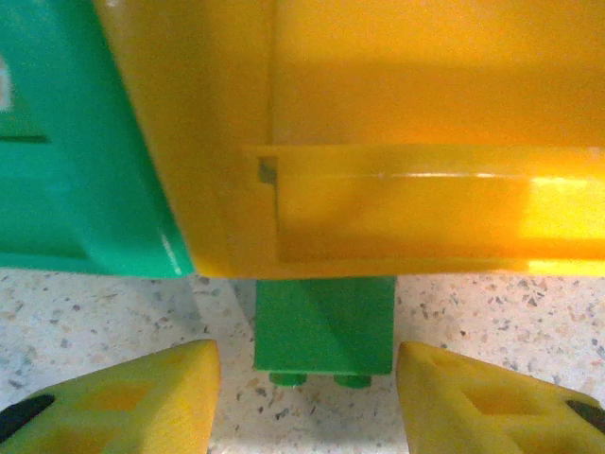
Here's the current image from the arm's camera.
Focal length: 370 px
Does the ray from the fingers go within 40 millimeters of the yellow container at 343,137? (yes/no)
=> no
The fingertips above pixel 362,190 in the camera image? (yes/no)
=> no
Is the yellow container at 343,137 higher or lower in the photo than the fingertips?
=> higher
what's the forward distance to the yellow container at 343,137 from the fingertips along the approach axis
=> about 2.7 centimeters
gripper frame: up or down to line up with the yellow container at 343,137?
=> up
